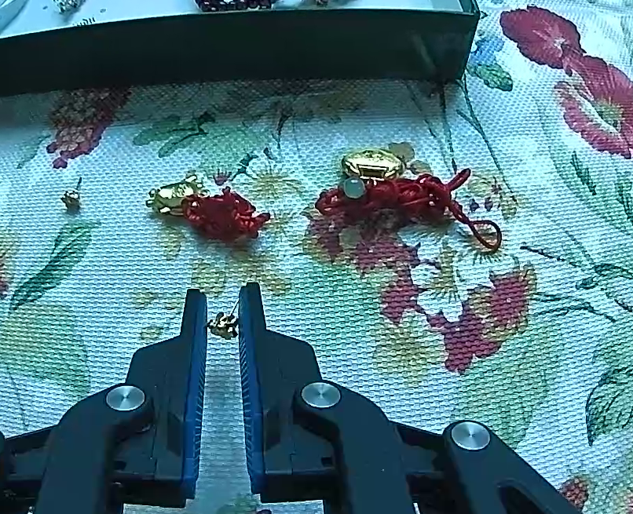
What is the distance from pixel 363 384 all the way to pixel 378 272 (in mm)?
35

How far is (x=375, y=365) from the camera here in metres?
0.14

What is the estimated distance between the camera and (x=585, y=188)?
16.5 cm

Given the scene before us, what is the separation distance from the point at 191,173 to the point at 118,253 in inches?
1.54

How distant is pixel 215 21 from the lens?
0.15 meters

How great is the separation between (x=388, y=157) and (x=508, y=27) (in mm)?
111

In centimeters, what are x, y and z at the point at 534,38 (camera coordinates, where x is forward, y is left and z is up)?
(20.0, -11.1, 9.9)

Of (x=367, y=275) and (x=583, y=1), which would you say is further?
(x=583, y=1)

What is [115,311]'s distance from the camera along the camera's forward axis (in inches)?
5.68

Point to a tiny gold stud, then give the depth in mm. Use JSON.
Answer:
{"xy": [71, 198], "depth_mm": 156}

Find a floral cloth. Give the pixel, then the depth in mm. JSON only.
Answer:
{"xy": [611, 287], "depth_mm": 148}

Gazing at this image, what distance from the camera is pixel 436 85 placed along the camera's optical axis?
0.19 metres

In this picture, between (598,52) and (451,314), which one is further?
(598,52)

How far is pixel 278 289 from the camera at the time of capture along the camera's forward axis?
0.489 ft

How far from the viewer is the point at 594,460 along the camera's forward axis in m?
0.12

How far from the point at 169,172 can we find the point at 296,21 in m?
0.07

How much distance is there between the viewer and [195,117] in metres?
0.18

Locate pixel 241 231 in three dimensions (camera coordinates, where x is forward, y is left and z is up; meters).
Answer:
(0.150, 0.023, 0.008)

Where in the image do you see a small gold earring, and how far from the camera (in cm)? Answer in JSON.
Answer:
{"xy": [224, 326], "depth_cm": 14.2}

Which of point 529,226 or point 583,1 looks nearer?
point 529,226
